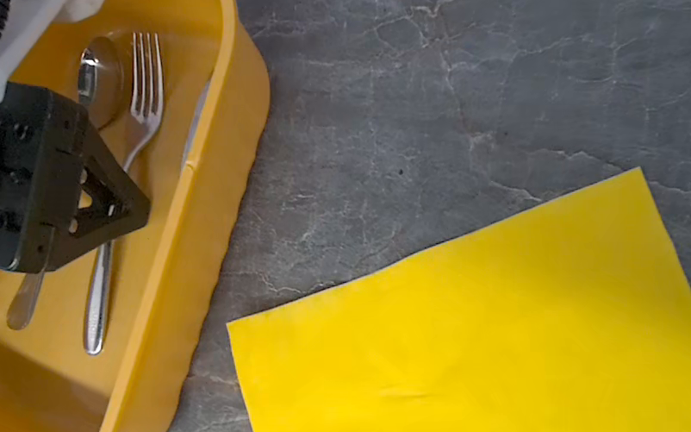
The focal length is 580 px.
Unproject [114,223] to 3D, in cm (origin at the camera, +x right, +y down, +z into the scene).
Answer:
(-11.8, 0.5, 29.6)

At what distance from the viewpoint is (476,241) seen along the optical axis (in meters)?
0.265

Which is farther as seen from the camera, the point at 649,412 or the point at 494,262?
the point at 494,262

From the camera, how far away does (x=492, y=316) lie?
9.99 inches

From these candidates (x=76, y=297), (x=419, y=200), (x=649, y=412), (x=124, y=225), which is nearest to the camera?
(x=649, y=412)

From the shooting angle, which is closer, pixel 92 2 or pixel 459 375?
pixel 459 375

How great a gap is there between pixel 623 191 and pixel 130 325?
25.0 cm

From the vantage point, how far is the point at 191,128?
321 millimetres

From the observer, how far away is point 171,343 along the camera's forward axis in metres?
0.262

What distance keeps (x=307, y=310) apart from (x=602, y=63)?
0.553 feet

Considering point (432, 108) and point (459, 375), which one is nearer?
point (459, 375)

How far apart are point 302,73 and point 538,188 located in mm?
134

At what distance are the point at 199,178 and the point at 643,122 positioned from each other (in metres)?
0.190

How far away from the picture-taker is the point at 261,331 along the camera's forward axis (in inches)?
10.82

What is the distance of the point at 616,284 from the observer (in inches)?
9.57

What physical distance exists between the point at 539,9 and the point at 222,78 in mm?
150

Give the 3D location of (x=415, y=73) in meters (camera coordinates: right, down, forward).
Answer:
(0.034, -0.063, 0.298)

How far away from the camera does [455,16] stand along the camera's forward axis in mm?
299

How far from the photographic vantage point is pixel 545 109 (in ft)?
0.896

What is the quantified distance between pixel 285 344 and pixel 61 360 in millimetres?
141

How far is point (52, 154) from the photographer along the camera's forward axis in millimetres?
225

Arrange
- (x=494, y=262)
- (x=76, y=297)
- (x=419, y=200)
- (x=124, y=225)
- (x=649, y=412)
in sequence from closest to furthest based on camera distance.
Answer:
(x=649, y=412)
(x=494, y=262)
(x=419, y=200)
(x=124, y=225)
(x=76, y=297)

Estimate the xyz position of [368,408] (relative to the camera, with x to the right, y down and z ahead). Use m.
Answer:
(0.010, 0.083, 0.257)
